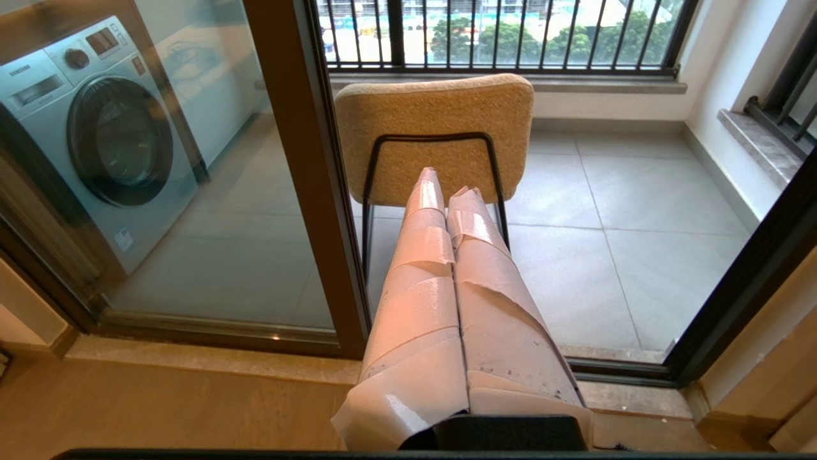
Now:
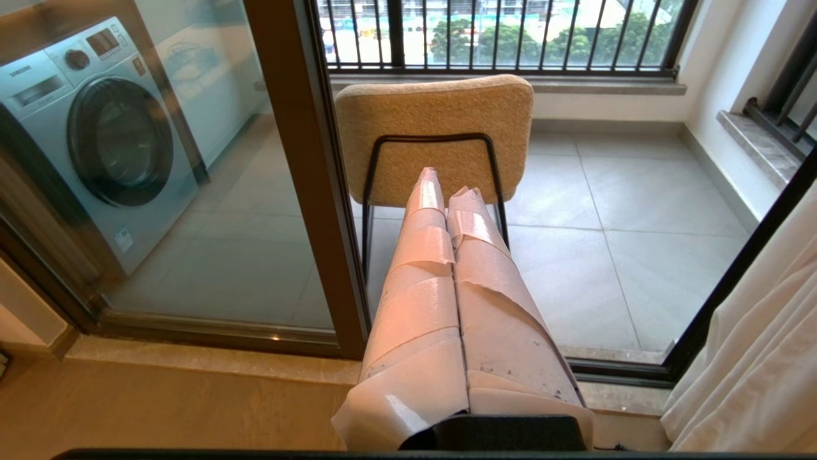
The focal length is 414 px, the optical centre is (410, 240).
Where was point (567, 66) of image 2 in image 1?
[567, 65]
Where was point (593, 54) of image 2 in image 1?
[594, 53]
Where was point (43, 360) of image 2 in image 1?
[43, 359]
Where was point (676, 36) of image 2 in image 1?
[676, 34]
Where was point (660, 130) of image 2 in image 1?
[660, 129]
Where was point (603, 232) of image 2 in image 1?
[603, 231]
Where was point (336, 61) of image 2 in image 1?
[335, 60]
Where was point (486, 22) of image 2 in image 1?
[486, 20]
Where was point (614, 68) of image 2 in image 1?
[614, 66]
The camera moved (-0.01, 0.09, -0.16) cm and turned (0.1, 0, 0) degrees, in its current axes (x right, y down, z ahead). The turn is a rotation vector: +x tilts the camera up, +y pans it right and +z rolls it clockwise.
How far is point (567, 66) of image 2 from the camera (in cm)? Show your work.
Same point in image 1: (567, 65)
Lens distortion: small
Without the rotation = (567, 65) rotated by (-0.1, 0, 0) degrees = (567, 66)
Shift in x = 567 − 567 = 0 px, too small to triangulate
Estimated depth ≈ 232.4 cm
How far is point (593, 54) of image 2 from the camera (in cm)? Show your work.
Same point in image 1: (594, 53)
Lens distortion: small
Without the rotation = (594, 53) rotated by (-0.1, 0, 0) degrees = (594, 54)
Shift in x = 594 − 593 = 1 px, too small to triangulate
Estimated depth ≈ 224.9 cm
